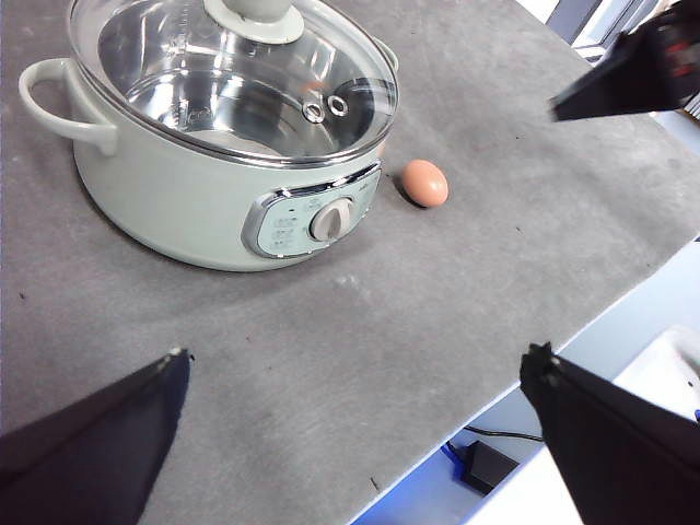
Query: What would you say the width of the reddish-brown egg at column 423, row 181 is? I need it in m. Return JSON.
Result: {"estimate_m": 0.058}
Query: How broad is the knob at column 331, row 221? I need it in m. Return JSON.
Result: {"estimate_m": 0.034}
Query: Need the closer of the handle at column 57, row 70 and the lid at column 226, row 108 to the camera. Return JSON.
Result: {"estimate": "handle"}
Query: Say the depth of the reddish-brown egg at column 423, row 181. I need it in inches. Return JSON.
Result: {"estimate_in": 21.1}
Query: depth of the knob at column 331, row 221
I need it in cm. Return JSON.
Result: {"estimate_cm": 36.7}
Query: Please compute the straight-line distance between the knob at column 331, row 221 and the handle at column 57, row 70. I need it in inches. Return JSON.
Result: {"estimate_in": 8.1}
